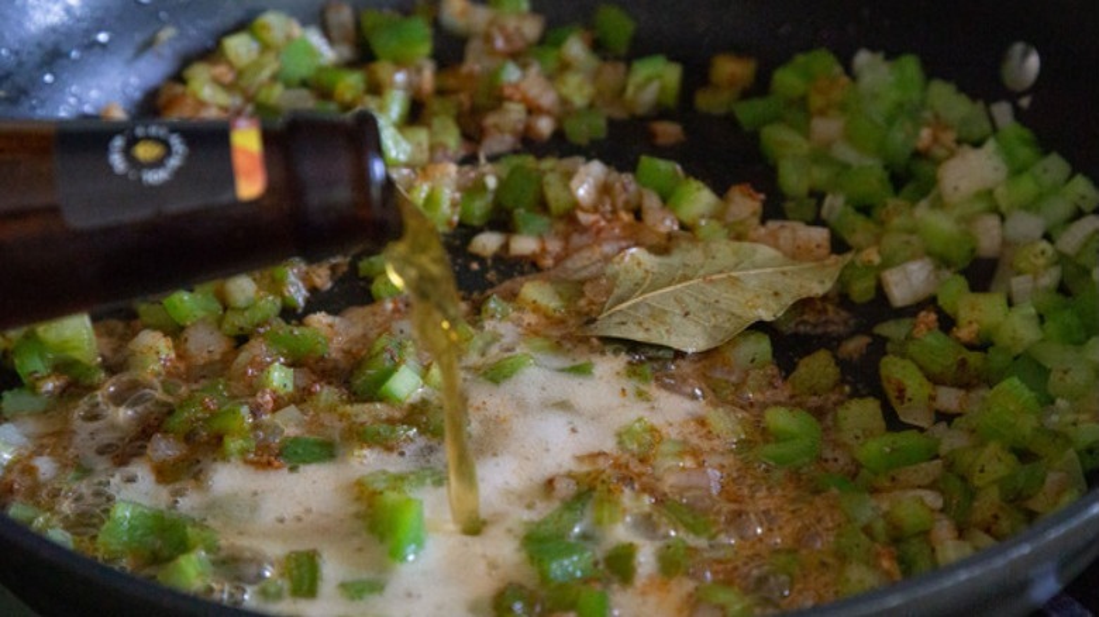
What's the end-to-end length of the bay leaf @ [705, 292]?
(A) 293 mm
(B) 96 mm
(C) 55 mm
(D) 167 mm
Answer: C
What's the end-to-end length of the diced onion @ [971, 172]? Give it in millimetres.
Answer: 16 mm
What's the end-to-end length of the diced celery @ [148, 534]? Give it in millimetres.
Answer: 21 mm
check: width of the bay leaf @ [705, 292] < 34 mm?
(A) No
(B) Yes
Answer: B
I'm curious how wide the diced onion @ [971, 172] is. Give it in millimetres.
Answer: 10 mm
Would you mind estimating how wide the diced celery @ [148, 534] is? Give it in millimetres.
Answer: 10 mm
